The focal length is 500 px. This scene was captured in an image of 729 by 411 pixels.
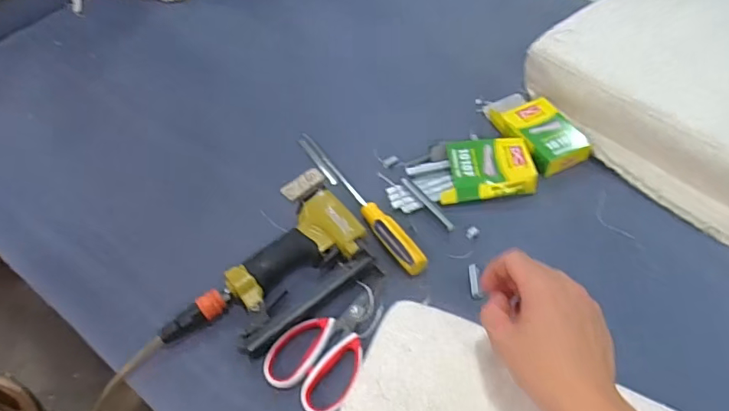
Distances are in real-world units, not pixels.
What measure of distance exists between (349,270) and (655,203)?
0.426 meters

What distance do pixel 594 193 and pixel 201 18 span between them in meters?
0.790

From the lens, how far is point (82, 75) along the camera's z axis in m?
0.870

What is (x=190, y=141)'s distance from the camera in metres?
0.768

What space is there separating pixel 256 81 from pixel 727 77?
0.696 meters

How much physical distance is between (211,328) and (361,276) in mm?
185

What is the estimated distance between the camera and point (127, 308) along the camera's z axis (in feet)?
2.087

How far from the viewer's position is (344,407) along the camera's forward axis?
1.486 feet

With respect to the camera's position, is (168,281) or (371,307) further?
(168,281)

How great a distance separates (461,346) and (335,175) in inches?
12.96

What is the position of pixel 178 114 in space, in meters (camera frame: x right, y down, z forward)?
(-0.297, -0.145, 0.800)

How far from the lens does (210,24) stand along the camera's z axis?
3.177 ft

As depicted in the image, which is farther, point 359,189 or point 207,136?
point 207,136

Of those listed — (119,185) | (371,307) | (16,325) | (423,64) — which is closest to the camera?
(371,307)

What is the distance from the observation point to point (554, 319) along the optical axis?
36.2 centimetres

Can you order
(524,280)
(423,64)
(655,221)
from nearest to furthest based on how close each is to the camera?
(524,280)
(655,221)
(423,64)

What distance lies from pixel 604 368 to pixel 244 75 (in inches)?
27.81

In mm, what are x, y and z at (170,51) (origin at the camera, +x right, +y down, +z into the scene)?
(-357, -282, 919)

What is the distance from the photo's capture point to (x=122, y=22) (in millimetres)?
993

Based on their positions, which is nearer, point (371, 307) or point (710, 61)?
point (371, 307)

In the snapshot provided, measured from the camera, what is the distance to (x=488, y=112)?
79.3cm

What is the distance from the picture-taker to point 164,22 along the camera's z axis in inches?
39.07

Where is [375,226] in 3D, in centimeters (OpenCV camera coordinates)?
(1.4, 2.7, 64.5)
